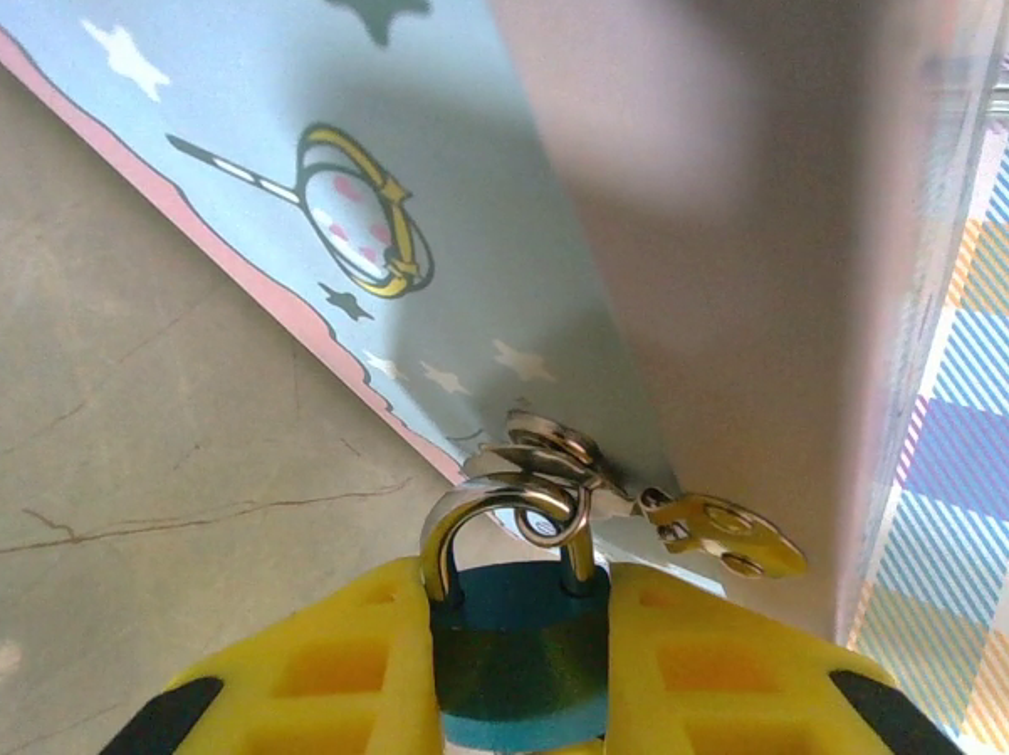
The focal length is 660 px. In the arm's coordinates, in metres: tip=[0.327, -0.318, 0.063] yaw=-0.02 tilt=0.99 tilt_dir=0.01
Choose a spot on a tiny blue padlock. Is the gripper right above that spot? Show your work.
Tiny blue padlock: pixel (517, 663)
Where the gripper would land: (317, 502)
Offset right in the image ≈ -0.012 m (measured in the arm's xy plane; from this camera angle, the point appears right of the landing spot)
Offset up in the image ≈ 0.005 m (measured in the arm's xy plane; from this camera angle, the point appears below the landing spot)
Image right, in the arm's axes = (cos(yaw), sin(yaw)) = (cos(-0.02), sin(-0.02)) = (1.000, -0.020)
Image up, in the arm's axes = (-sin(yaw), cos(yaw)) = (0.020, 1.000)
Move = offset right × image right + offset up × image up = -0.012 × (1.000, -0.020) + 0.005 × (0.020, 1.000) = (-0.012, 0.005) m
Goal = tip + move = (0.327, -0.318) + (-0.012, 0.005) = (0.315, -0.313) m
Length of the move = √((-0.012)² + 0.005²) = 0.013 m
Lined up (within 0.02 m)? 0.013 < 0.02, so yes
